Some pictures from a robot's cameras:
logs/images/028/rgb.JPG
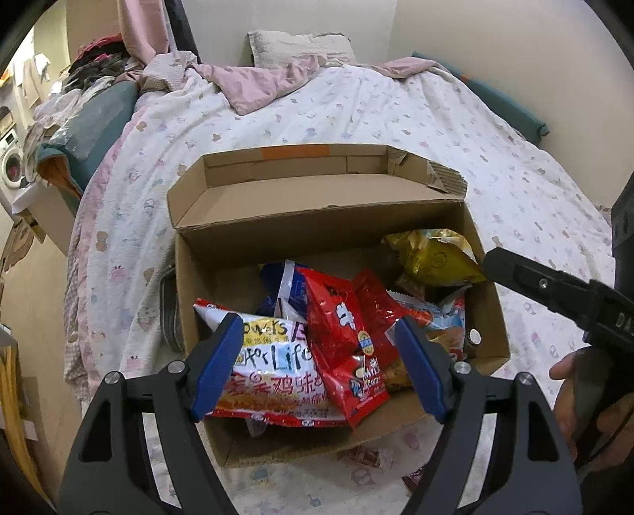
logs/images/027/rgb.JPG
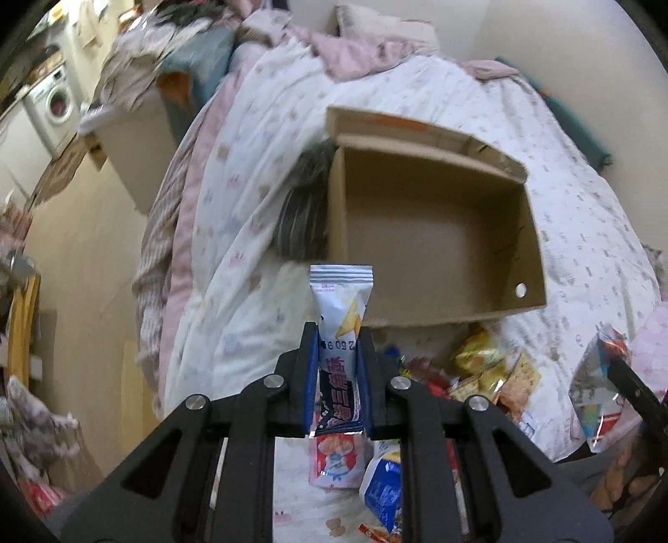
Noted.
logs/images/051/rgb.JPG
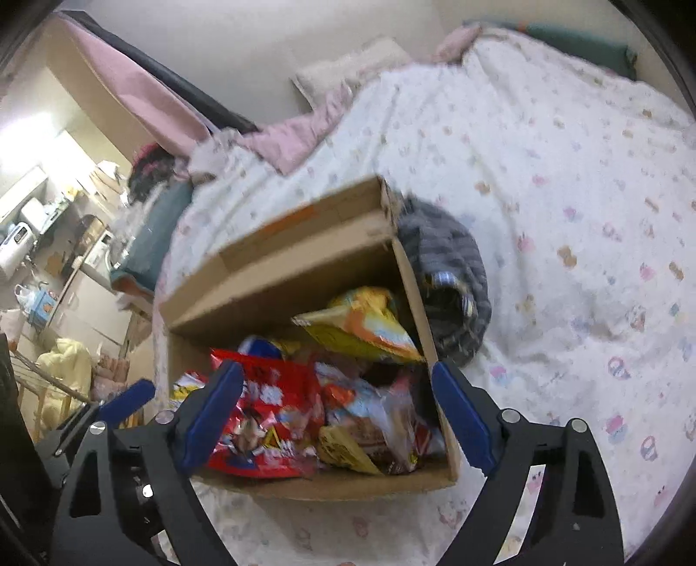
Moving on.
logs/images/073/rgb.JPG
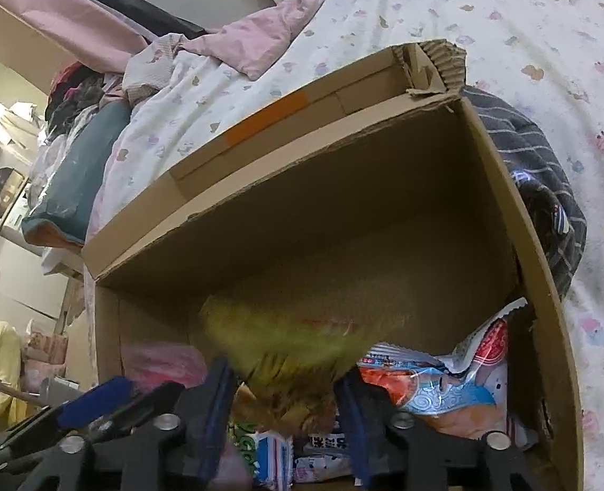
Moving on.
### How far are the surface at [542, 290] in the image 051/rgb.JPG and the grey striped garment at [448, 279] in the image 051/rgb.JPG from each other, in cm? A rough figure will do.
11 centimeters.

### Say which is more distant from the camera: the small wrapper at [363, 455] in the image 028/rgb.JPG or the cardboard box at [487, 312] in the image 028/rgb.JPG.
The cardboard box.

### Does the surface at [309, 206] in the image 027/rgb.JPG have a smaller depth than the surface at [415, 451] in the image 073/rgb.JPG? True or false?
False.

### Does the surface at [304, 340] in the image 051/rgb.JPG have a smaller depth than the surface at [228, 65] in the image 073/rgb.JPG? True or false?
True.

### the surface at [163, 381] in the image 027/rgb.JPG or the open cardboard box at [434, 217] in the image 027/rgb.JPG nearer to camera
The surface at [163, 381] in the image 027/rgb.JPG.

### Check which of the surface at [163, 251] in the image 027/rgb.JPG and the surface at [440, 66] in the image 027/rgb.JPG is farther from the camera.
The surface at [440, 66] in the image 027/rgb.JPG.

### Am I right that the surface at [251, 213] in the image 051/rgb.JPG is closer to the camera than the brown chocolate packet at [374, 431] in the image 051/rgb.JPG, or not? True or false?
False.

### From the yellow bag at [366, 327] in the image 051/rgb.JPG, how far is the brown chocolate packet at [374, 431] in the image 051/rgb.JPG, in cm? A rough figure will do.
9 centimeters.

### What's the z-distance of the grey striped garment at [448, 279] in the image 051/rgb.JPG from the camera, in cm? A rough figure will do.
23 centimeters.

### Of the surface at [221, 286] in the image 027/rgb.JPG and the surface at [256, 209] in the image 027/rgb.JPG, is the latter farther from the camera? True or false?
True.

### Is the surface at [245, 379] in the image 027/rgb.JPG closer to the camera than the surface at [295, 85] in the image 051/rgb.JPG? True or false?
True.

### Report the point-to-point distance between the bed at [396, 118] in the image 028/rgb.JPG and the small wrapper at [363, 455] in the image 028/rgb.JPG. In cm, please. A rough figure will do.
72 centimeters.

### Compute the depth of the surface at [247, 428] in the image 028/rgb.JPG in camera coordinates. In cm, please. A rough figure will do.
17 centimeters.

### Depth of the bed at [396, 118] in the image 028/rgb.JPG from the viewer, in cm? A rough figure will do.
58 centimeters.

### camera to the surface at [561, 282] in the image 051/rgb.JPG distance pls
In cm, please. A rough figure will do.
21 centimeters.

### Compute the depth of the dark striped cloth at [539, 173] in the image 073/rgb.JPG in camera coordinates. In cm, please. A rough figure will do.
16 centimeters.

